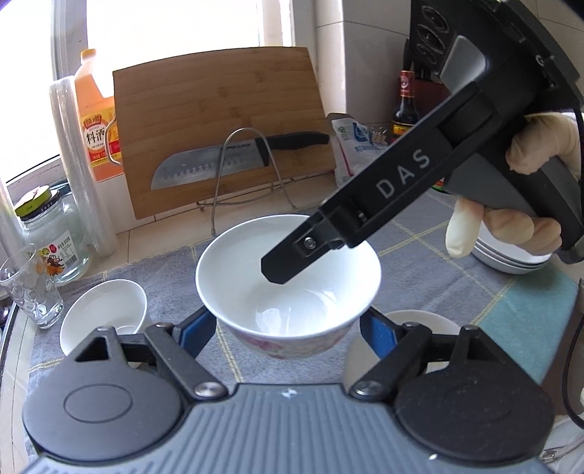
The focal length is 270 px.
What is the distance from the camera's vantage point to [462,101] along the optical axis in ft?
0.23

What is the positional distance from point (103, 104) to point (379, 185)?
47.0 cm

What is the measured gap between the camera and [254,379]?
8.70 inches

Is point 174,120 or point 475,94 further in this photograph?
point 174,120

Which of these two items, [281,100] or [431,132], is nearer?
[431,132]

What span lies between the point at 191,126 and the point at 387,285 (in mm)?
358

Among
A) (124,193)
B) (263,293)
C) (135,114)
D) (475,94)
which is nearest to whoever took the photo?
(475,94)

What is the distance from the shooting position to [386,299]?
0.947ft

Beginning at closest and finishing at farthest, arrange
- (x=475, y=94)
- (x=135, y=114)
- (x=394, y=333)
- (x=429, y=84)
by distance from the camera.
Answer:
(x=475, y=94), (x=394, y=333), (x=135, y=114), (x=429, y=84)

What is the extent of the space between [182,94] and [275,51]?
188 millimetres

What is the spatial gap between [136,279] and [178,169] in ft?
0.56

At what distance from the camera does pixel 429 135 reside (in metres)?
0.07

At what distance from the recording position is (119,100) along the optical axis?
31.6cm

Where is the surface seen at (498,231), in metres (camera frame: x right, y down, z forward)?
(0.116, -0.008, 0.118)

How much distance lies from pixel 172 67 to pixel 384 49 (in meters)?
0.48

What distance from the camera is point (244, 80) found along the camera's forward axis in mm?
392

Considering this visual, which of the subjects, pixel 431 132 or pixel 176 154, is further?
pixel 176 154

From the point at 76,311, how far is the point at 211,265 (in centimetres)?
20.1

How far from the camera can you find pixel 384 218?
86 mm

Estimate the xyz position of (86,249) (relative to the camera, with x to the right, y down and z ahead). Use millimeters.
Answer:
(-338, 8, 362)

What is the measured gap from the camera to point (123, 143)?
33.3cm

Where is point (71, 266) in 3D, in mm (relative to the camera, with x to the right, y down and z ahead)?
(-344, 34, 329)

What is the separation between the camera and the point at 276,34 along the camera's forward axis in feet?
1.70
